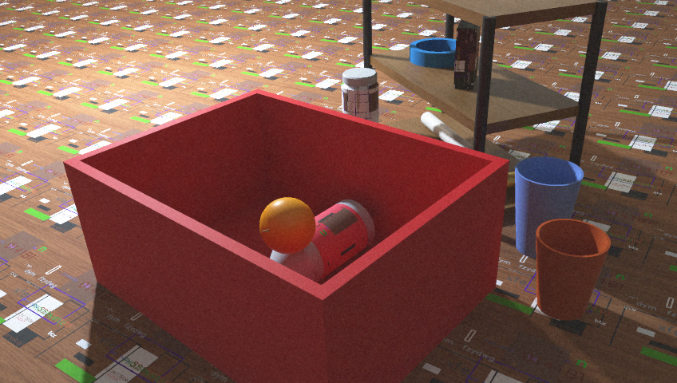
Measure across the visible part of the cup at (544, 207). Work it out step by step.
True size ~ 6.7 cm
Edge pixels: (516, 207), (573, 207)
Size in pixels = 573 - 516 = 57 px
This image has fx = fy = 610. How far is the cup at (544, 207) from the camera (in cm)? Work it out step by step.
Distance from the camera = focal length * true size / size in pixels = 610 * 6.7 / 57 = 71.7 cm
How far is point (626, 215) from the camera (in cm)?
86.8
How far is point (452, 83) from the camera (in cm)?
93.0
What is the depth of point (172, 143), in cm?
78.7
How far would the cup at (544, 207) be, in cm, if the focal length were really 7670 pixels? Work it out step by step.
Distance from the camera = focal length * true size / size in pixels = 7670 * 6.7 / 57 = 901.6 cm
